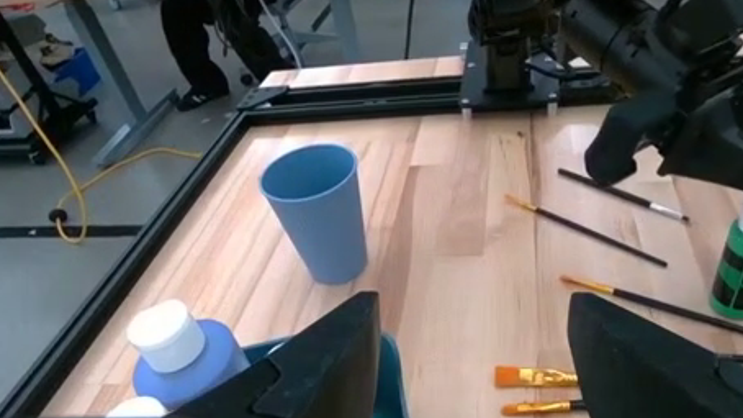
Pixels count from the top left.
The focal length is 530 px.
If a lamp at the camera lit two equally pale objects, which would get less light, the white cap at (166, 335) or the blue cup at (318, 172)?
the blue cup
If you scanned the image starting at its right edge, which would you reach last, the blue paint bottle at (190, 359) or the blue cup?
the blue paint bottle
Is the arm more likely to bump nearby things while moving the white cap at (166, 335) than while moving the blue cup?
no
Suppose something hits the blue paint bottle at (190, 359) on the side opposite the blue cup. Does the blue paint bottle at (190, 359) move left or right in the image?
right
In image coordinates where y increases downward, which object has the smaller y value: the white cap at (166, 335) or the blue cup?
the blue cup
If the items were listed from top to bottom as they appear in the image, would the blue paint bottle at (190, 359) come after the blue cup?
yes
